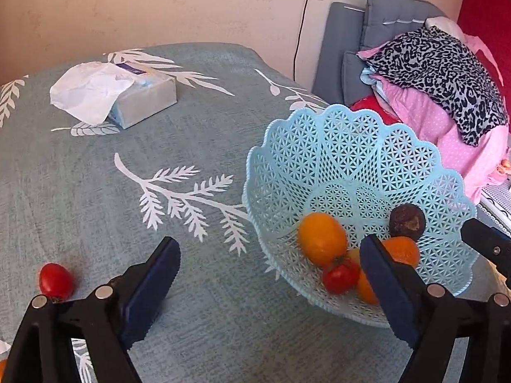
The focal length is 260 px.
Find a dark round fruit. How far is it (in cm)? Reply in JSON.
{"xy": [407, 217], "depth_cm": 20.3}
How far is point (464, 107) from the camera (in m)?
0.87
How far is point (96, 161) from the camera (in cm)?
22.9
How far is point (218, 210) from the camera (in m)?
0.22
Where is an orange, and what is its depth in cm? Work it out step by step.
Pixel: (322, 236)
Opposite edges: (301, 250), (340, 224)
Span in pixels = sqrt((340 - 301)^2 + (250 - 224)^2) = 47 px
Physical span: about 3.4 cm
Distance = focal length * physical span / span in pixels = 260 * 3.4 / 47 = 18.8 cm
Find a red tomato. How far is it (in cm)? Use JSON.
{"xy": [340, 276], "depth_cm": 15.2}
